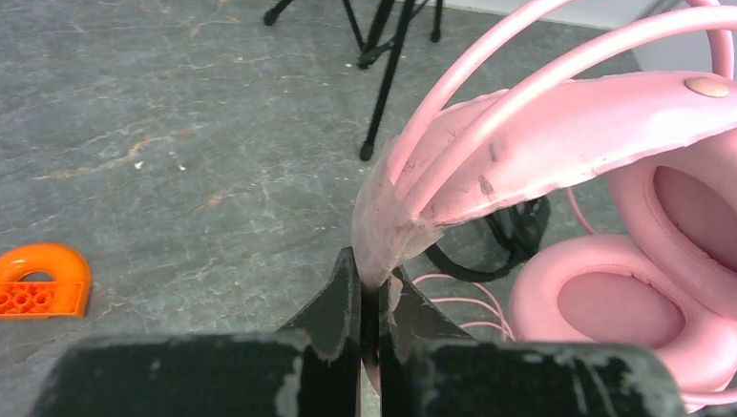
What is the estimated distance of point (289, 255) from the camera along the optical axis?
1.632 ft

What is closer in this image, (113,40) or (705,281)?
(705,281)

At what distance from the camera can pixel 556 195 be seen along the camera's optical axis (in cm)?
64.3

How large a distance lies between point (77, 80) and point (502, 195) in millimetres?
585

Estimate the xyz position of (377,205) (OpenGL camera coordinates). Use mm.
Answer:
(2, 1, -108)

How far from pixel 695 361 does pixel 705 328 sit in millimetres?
16

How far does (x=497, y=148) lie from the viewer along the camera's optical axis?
0.345 feet

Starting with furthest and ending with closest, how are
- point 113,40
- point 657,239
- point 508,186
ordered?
point 113,40 > point 657,239 > point 508,186

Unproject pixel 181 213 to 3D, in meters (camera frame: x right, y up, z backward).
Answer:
(-0.217, -0.005, -0.483)

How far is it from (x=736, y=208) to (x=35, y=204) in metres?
0.575

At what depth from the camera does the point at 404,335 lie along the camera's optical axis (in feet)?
0.248

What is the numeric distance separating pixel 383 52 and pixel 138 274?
434 millimetres

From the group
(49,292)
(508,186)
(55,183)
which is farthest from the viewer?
(55,183)

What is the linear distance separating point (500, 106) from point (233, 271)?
434 mm

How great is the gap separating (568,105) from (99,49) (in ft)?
1.997

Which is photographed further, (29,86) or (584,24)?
(584,24)

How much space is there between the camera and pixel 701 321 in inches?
7.31

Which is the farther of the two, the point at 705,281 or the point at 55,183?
the point at 55,183

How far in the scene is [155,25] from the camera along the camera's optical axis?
56.7 centimetres

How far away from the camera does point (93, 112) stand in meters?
0.500

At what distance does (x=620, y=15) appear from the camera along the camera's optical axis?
84.8 centimetres

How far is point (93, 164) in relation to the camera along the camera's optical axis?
0.477m

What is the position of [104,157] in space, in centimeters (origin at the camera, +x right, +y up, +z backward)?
(-30.7, 5.9, -48.3)
